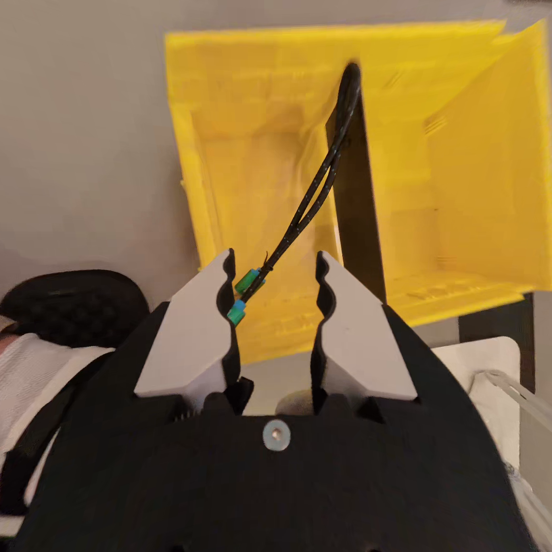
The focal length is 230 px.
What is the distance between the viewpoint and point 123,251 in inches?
9.37

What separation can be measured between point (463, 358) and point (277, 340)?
286mm

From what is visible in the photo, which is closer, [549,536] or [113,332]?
[113,332]

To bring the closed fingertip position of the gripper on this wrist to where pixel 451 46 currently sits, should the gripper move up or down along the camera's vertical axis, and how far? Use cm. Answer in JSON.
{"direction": "up", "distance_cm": 16.3}

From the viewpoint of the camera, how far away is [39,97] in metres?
0.22

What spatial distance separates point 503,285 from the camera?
0.21 meters

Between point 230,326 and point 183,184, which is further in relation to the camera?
point 183,184

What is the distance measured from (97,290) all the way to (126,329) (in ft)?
0.15

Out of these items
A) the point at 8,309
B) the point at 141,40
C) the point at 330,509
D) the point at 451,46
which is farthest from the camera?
the point at 141,40

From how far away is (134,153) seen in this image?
23.4 centimetres

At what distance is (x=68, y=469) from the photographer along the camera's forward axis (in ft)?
0.16

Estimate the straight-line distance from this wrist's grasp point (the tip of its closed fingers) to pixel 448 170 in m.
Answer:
0.25

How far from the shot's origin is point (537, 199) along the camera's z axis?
0.20m

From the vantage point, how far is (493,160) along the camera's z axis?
0.22 meters

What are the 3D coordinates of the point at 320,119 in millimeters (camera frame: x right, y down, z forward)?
(46, -163, 241)

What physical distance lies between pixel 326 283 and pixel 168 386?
7.1 centimetres

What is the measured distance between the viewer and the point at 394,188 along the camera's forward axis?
0.28 metres

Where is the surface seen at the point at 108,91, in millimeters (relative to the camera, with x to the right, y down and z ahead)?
(-164, -180, 227)

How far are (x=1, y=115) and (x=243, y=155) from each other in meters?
0.22

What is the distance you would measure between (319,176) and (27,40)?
0.30 meters

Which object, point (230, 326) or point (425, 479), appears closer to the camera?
point (425, 479)

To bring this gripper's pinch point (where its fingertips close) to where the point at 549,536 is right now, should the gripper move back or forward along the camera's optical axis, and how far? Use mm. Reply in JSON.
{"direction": "forward", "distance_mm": 94}

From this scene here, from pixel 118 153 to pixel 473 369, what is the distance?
498 millimetres

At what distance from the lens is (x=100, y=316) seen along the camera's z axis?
0.22 metres

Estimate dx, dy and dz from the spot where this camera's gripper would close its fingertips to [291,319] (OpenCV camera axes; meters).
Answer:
(0.014, 0.055, 0.063)

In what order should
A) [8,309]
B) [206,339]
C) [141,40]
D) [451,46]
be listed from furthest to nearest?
[141,40] → [8,309] → [451,46] → [206,339]

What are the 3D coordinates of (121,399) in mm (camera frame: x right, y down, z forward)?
(-40, 32, 60)
